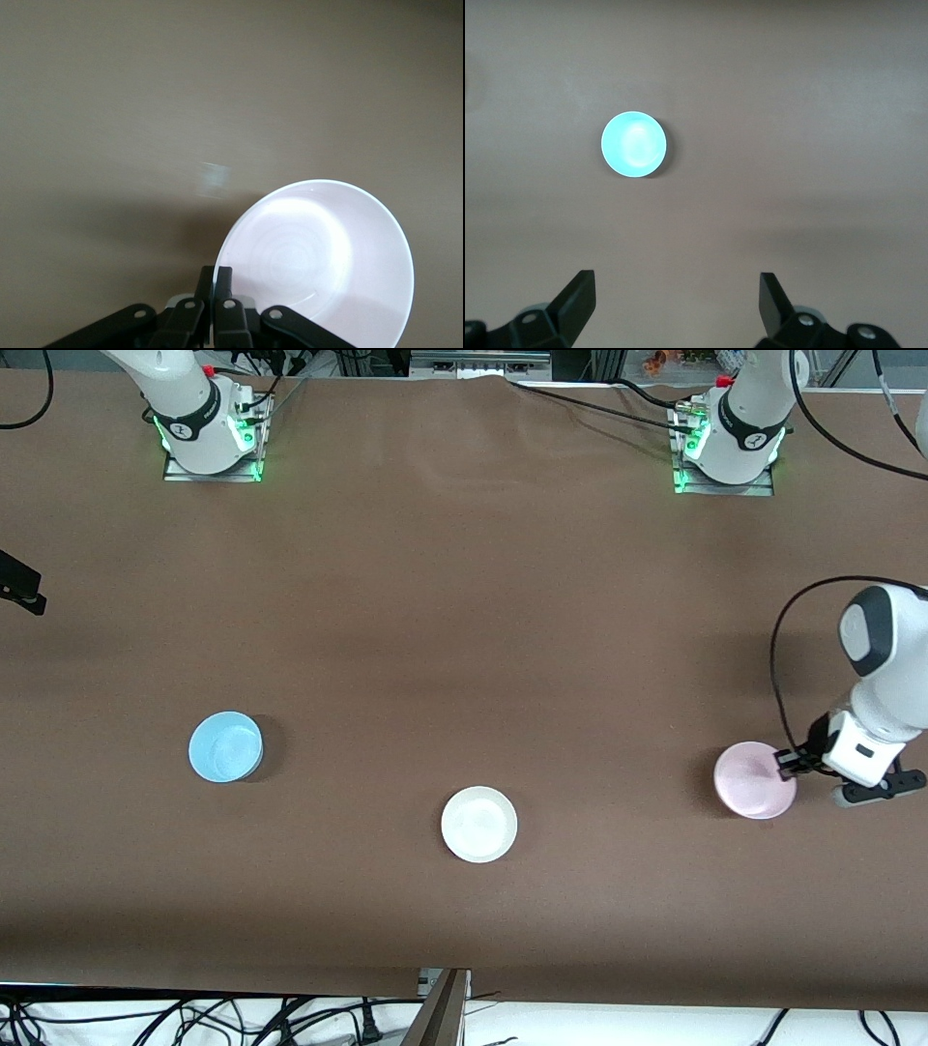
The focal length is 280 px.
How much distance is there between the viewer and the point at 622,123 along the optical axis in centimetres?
53.0

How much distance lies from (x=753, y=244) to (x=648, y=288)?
0.24 m

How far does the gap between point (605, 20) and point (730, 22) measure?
235 millimetres

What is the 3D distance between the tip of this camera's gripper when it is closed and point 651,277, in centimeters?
45.9

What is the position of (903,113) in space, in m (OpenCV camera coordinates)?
(0.398, -0.119, 0.537)

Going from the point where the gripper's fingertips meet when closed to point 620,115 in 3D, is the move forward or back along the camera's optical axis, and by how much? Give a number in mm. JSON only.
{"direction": "forward", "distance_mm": 347}

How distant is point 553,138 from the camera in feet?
1.82

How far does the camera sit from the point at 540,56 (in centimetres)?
53.3

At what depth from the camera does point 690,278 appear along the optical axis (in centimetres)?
58.6

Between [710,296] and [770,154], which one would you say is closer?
[770,154]

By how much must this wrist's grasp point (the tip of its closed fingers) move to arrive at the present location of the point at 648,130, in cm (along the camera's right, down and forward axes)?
(-8.7, -14.6, 38.3)

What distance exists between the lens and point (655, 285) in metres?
0.59

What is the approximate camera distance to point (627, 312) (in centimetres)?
59.7

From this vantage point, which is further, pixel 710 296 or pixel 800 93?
pixel 710 296

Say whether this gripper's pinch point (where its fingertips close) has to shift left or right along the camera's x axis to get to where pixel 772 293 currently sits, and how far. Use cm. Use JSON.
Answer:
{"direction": "right", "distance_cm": 4.3}

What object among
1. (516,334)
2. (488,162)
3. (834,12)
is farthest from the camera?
(488,162)

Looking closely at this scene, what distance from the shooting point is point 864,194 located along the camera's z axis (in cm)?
55.9

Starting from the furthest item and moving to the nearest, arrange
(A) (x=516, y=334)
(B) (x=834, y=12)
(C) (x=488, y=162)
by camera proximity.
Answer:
(C) (x=488, y=162), (B) (x=834, y=12), (A) (x=516, y=334)

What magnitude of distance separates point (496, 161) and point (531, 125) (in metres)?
0.11

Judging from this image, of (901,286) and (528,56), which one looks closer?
(528,56)

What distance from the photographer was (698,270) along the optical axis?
1.913ft

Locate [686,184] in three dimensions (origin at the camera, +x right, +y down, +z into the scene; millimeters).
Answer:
(-23, 19, 563)

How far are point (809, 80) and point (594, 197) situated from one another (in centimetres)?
48.1

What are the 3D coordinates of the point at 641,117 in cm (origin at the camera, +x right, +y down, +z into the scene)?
(-10.7, -10.7, 52.2)

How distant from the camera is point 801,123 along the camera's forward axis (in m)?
0.54

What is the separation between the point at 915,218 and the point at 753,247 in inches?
13.10

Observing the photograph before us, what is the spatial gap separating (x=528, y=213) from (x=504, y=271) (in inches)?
5.51
